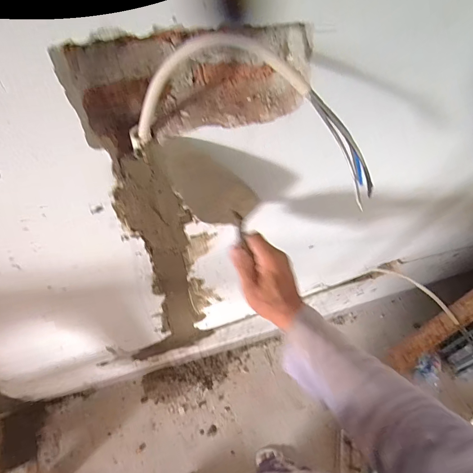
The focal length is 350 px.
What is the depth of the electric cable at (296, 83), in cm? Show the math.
Edge pixels: (139, 116), (373, 185)
Actual size ≈ 23.7 cm
Apparent size = sqrt((373 - 139)^2 + (185 - 116)^2) = 244 px
Distance = focal length * actual size / apparent size = 350 * 23.7 / 244 = 34.0 cm
